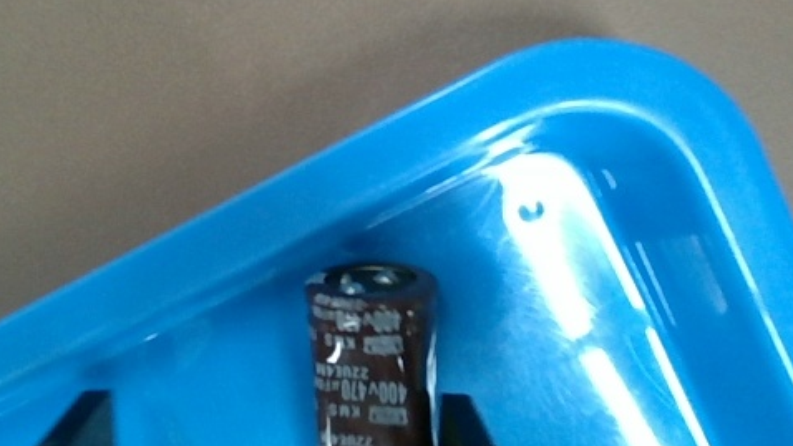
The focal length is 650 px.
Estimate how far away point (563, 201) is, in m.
0.15
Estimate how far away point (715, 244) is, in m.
0.12
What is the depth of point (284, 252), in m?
0.13
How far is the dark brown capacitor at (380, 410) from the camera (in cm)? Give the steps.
Real span ≈ 2.4 cm
Endpoints: (316, 411), (429, 410)
Apparent span = √((429 − 316)² + (411 − 410)²) = 113 px
Distance from the camera = focal length × real span ÷ apparent span = 650 × 2.4 ÷ 113 = 13.8 cm
